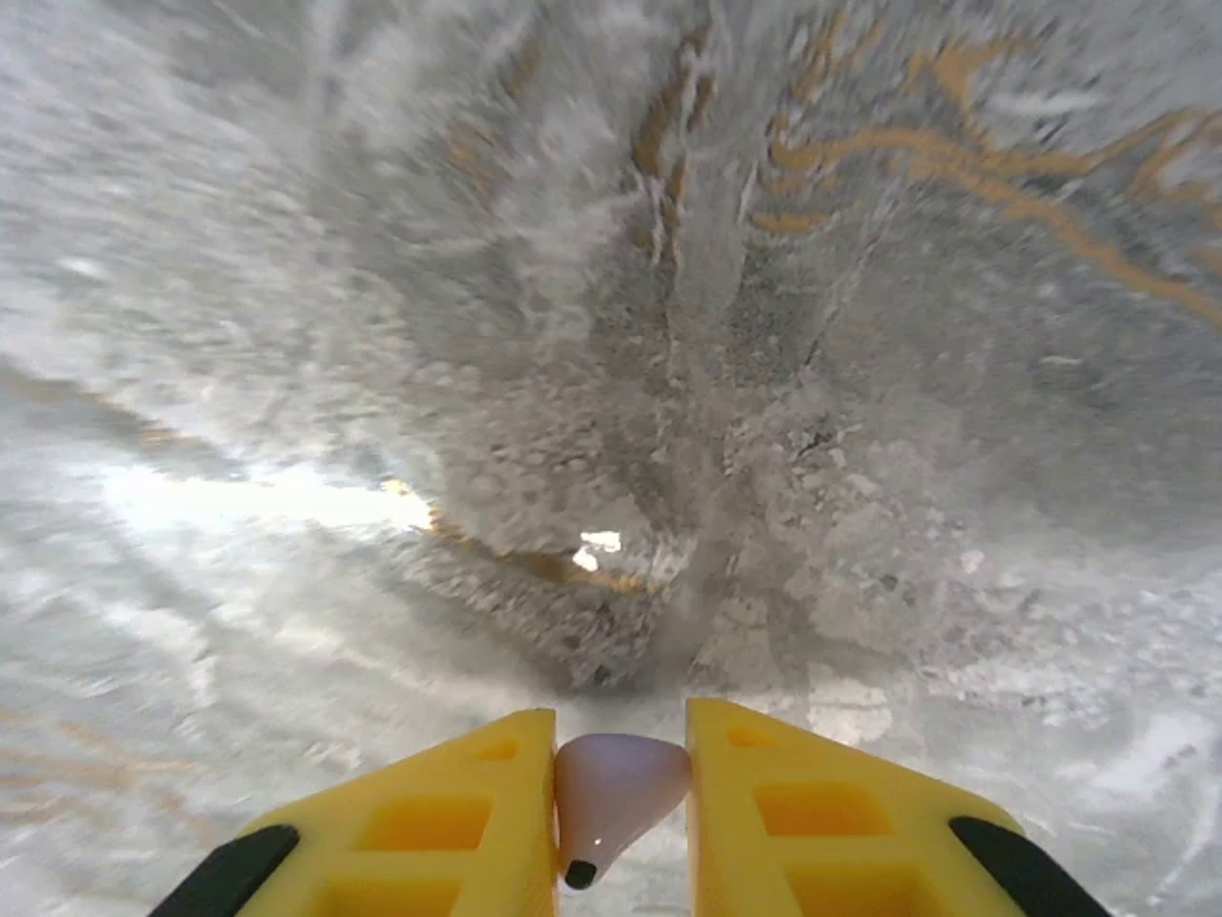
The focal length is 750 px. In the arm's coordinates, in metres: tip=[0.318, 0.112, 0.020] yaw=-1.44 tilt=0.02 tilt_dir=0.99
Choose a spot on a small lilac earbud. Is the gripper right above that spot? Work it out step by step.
Small lilac earbud: pixel (615, 788)
Spot straight below the gripper: (621, 741)
Offset right in the picture ≈ -0.001 m
Offset up in the picture ≈ 0.001 m
Picture right, in the arm's axes = (cos(yaw), sin(yaw)) = (cos(-1.44), sin(-1.44)) = (0.130, -0.991)
Picture up, in the arm's axes = (-sin(yaw), cos(yaw)) = (0.991, 0.130)
Move = offset right × picture right + offset up × picture up = -0.001 × (0.130, -0.991) + 0.001 × (0.991, 0.130) = (0.001, 0.001) m
New position = tip + move = (0.318, 0.112) + (0.001, 0.001) = (0.319, 0.113) m
Distance to move = √(0.001² + 0.001²) = 0.001 m
Lined up (within 0.02 m)? 0.001 < 0.02, so yes
